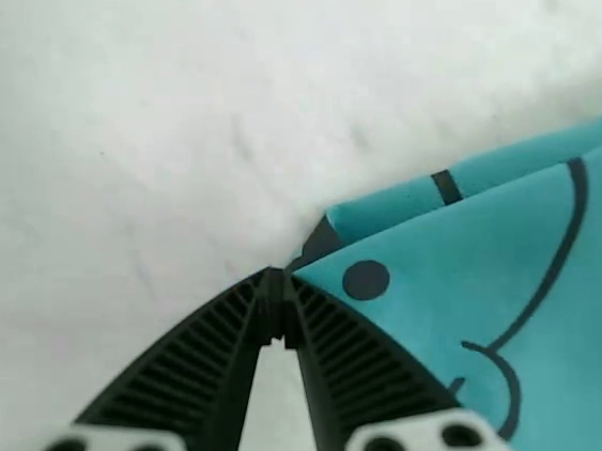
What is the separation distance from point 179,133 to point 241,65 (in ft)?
0.079

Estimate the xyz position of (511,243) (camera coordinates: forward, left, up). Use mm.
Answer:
(121, -53, -4)

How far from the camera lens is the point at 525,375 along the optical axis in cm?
12.9

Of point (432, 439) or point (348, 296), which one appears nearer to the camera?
point (432, 439)

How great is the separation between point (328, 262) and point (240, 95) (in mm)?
49

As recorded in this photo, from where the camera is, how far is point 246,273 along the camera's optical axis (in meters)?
0.134

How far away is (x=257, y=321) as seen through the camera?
0.380ft

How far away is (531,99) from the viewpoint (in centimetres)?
12.2

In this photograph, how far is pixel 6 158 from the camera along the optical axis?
13.2cm

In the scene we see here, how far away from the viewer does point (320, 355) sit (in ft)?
0.319

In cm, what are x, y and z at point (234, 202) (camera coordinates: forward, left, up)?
(13.1, 1.8, 0.6)

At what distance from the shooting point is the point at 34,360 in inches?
5.59

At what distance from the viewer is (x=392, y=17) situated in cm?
12.0

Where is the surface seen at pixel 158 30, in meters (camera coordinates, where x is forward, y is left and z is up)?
(0.124, 0.037, 0.050)

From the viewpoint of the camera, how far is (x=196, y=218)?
13.2 centimetres

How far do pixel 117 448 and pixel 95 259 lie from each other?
73 millimetres

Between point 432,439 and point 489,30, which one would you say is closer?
point 432,439

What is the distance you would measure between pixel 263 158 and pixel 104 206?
46mm

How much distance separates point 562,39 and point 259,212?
0.089 m

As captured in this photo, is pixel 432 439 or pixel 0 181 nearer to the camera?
pixel 432 439

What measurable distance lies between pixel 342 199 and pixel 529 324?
5.9 centimetres
